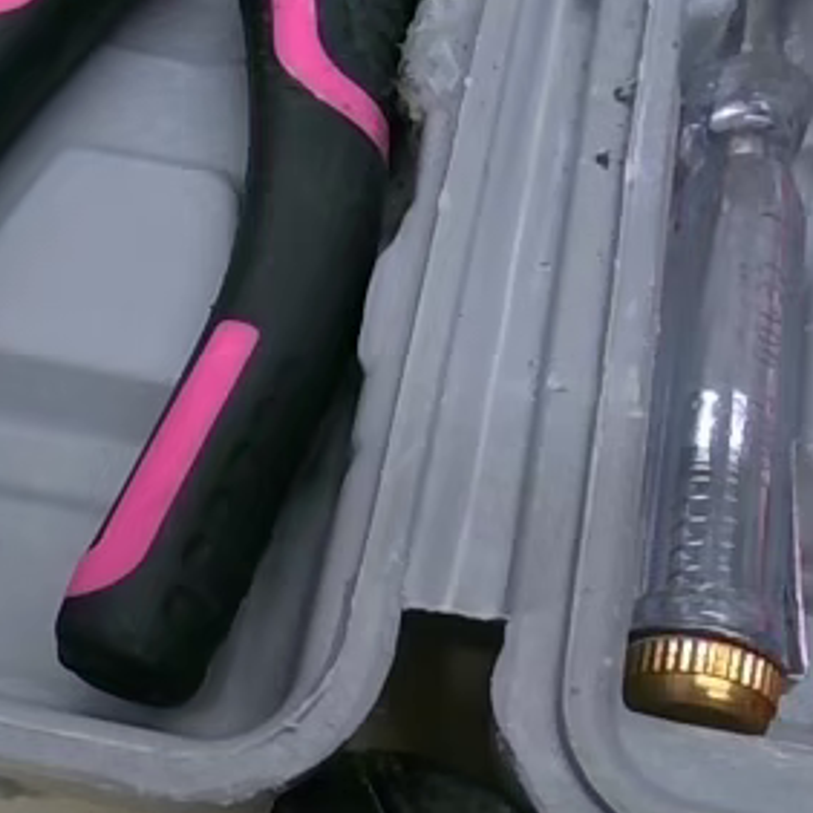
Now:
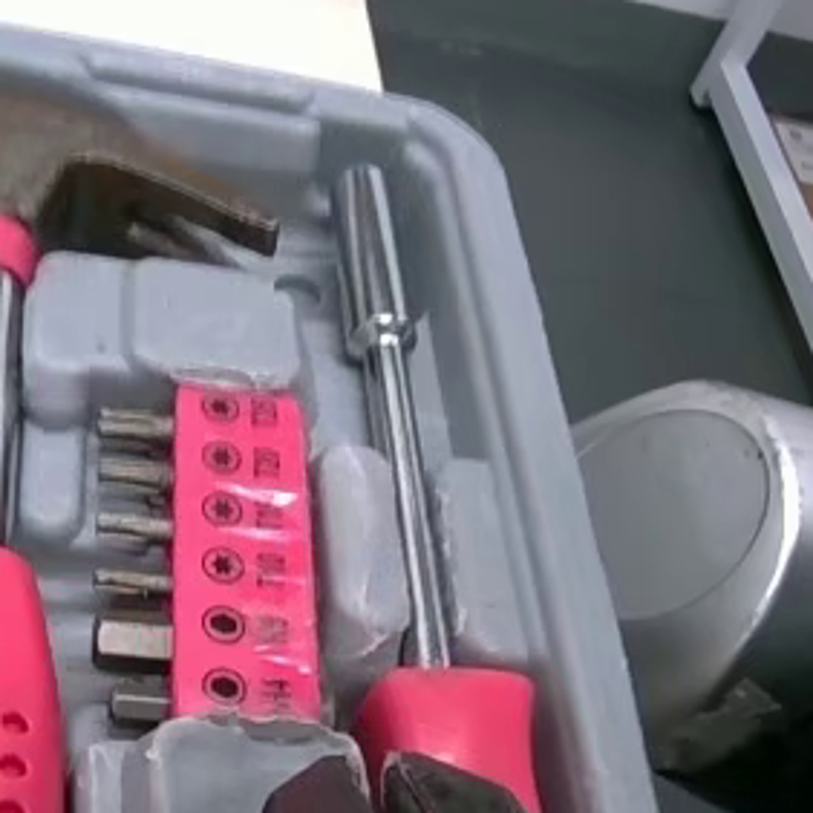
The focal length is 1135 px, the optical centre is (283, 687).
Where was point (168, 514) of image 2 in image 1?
out of view
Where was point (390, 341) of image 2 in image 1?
out of view
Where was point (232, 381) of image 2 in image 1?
out of view
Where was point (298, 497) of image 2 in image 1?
out of view
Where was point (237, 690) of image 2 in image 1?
out of view
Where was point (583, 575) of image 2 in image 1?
out of view
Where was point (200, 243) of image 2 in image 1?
out of view
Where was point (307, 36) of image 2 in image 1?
out of view
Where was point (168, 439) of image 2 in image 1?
out of view
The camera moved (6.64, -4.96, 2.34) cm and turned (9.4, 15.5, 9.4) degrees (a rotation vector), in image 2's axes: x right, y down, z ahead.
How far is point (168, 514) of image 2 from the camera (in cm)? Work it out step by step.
Same point in image 1: out of view, so can't triangulate
Depth ≈ 13.1 cm
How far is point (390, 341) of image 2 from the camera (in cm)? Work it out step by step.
Same point in image 1: out of view, so can't triangulate
Depth ≈ 15.5 cm
